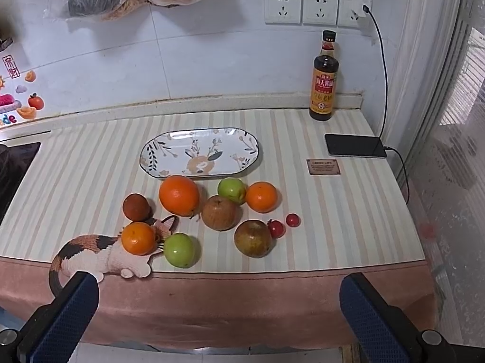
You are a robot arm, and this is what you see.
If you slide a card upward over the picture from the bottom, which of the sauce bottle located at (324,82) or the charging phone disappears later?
the sauce bottle

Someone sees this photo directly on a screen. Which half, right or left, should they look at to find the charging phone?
right

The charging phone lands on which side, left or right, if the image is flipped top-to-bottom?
right

